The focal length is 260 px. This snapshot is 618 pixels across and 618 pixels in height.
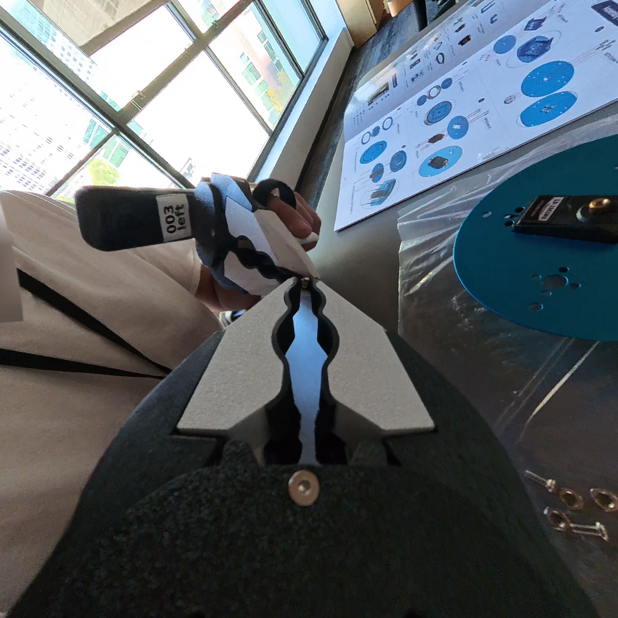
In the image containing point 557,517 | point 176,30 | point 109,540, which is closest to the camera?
point 109,540

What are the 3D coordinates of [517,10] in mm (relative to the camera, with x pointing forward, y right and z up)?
(293, 235, 337)

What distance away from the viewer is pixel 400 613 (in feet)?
0.120

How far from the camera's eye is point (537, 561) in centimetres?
4.4

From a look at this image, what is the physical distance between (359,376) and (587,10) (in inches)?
15.99

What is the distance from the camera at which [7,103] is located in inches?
49.39

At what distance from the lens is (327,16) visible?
3475 mm

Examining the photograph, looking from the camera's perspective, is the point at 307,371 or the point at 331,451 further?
the point at 307,371

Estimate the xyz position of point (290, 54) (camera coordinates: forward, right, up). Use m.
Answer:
(2.985, -0.209, 2.929)

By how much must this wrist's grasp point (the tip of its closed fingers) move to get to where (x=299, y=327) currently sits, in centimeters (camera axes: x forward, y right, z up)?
(11.3, -0.9, -3.4)

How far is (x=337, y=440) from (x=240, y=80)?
3247 mm

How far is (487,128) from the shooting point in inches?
9.51

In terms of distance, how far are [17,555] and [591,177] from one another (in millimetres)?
450

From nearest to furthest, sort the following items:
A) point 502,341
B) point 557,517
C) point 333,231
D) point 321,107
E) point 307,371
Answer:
1. point 557,517
2. point 502,341
3. point 307,371
4. point 333,231
5. point 321,107

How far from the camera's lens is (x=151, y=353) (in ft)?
1.129

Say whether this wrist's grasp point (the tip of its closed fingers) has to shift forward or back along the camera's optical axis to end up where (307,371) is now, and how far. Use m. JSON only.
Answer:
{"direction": "forward", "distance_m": 0.077}

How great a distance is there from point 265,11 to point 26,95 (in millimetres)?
2666

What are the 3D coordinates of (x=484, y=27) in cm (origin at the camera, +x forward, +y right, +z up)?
(31.3, 21.2, 34.0)

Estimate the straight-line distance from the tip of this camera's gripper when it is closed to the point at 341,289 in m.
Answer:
0.109

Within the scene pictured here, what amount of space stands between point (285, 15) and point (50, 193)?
11.491 ft

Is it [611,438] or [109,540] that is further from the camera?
[611,438]

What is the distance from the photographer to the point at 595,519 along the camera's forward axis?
100mm

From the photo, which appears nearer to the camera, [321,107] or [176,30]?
[176,30]

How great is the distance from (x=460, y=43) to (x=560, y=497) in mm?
479

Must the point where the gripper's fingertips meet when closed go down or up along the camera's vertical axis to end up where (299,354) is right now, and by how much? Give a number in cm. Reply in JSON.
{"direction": "down", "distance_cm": 5.8}

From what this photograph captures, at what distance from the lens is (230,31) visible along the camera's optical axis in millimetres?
2384

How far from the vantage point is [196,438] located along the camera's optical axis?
62mm
